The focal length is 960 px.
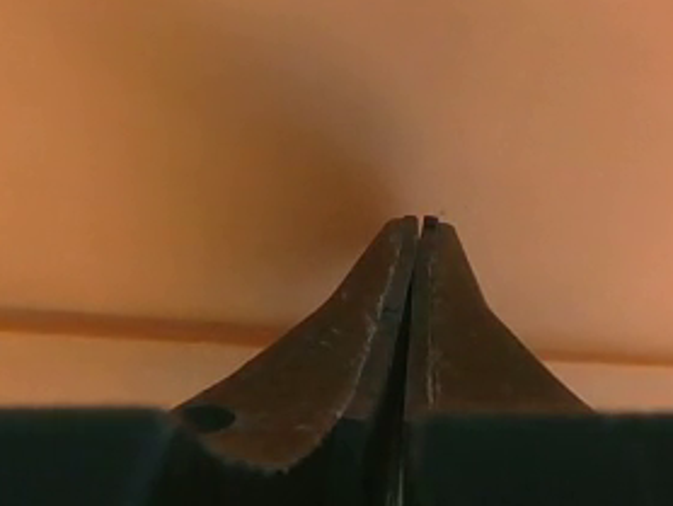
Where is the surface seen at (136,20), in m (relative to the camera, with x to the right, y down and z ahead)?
(-0.026, -0.030, 0.124)

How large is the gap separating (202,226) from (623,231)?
0.080m

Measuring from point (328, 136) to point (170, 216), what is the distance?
1.00 inches

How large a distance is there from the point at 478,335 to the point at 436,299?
0.43 inches

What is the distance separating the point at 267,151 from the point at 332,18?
0.070 feet

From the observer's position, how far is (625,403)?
0.192 metres

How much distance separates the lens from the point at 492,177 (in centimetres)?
15.8

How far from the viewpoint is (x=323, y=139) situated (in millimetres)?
142

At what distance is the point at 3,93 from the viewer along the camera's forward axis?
0.121 metres

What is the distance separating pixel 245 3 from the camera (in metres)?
0.128

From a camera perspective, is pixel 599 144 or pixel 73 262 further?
pixel 599 144

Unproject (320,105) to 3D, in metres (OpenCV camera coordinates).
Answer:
(-0.002, -0.022, 0.140)

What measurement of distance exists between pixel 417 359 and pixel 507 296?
0.082 meters

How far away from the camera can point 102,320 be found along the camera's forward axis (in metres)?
0.140

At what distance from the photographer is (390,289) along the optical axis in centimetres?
11.2

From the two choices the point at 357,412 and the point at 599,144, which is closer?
the point at 357,412

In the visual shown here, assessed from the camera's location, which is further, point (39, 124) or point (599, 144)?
point (599, 144)

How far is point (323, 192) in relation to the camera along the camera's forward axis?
0.146m

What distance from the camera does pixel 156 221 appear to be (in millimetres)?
137

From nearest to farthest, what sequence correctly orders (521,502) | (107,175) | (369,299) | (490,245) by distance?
(521,502), (369,299), (107,175), (490,245)

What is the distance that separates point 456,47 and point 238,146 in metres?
0.037

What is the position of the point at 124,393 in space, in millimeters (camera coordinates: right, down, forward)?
(-30, 20, 145)

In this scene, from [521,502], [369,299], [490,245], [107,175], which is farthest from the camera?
[490,245]
